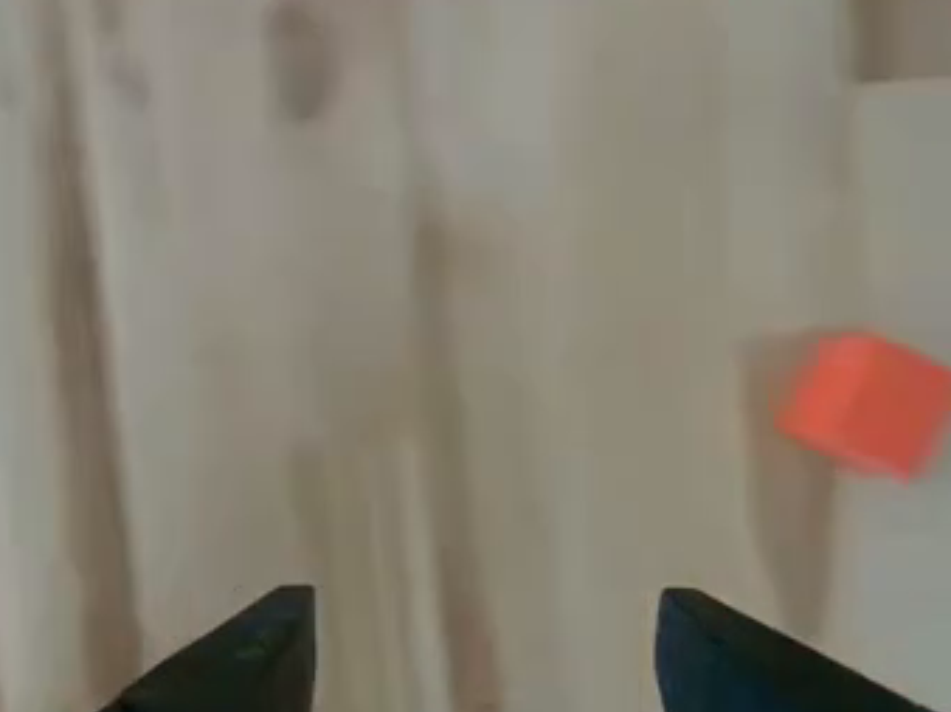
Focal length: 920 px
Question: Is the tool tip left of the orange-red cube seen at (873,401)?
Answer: yes

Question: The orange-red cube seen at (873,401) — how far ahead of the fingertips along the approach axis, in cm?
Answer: about 13.8 cm

